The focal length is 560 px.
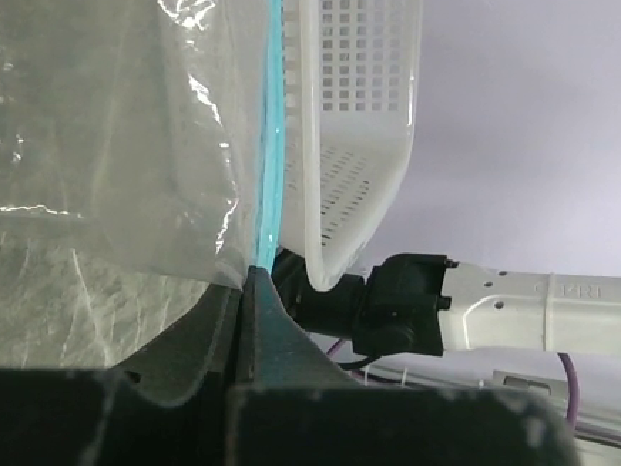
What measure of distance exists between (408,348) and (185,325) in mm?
404

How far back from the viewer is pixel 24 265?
0.232m

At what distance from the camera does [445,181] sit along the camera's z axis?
76.6cm

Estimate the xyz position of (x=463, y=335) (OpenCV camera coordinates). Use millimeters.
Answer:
(123, 83, 465)

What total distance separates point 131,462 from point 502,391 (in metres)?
0.028

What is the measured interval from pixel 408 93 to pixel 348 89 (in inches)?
1.98

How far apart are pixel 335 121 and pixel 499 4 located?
0.325 meters

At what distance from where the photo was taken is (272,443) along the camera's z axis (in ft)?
0.104

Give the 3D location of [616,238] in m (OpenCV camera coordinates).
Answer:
(0.378, 0.006, 0.717)

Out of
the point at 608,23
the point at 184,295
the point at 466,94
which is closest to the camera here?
the point at 184,295

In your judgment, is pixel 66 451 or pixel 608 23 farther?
pixel 608 23

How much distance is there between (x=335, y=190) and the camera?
401mm

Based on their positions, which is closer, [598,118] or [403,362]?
[598,118]

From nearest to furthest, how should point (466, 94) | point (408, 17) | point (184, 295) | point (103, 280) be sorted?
1. point (103, 280)
2. point (184, 295)
3. point (408, 17)
4. point (466, 94)

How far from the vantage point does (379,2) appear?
44.6 centimetres

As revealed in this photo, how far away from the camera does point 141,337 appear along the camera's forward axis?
324 millimetres

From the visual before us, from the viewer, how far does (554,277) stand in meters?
0.458

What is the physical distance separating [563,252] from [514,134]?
0.550 feet

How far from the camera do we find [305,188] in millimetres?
254

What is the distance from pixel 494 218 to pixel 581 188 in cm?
11.0

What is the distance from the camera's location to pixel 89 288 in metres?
0.274

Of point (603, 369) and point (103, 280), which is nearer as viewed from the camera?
point (103, 280)

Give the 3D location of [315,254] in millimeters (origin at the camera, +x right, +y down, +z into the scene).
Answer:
(2, 10, 269)
